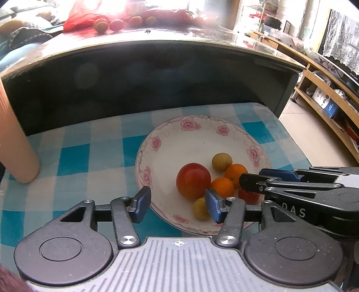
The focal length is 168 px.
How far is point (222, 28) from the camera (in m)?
0.481
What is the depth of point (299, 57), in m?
0.977
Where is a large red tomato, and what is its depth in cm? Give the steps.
Pixel: (192, 183)
Edges: (182, 196), (203, 166)
Apparent size = √((203 - 182)² + (196 - 166)²) = 37 px
Actual size ≈ 4.1 cm
Depth = focal length × actual size / apparent size = 168 × 4.1 / 37 = 18.6 cm
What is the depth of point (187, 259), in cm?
4.8
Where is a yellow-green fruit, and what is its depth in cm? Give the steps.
Pixel: (222, 162)
Edges: (214, 169), (228, 154)
Apparent size = √((228 - 214)² + (169 - 154)²) = 21 px
Actual size ≈ 2.8 cm
Depth = focal length × actual size / apparent size = 168 × 2.8 / 21 = 22.4 cm
